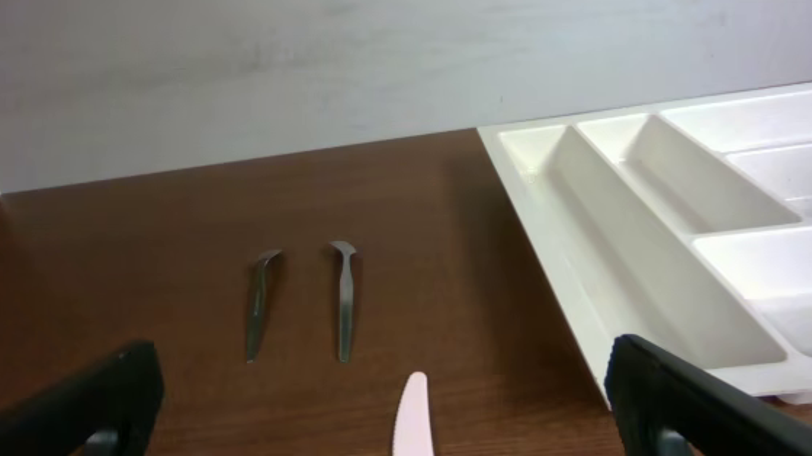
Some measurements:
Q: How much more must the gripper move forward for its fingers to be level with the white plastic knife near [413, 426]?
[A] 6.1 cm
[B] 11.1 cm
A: [B]
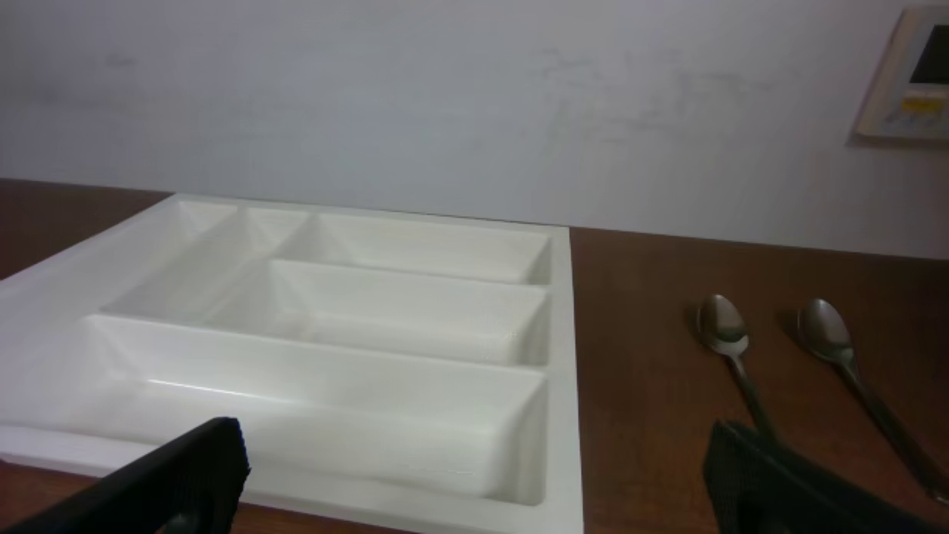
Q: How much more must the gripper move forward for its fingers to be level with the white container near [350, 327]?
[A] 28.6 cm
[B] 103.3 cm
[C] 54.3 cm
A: [A]
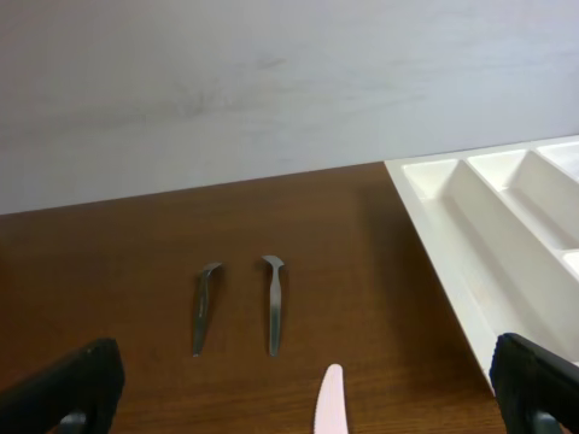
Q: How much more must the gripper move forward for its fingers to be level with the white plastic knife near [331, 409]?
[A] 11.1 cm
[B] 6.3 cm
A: [A]
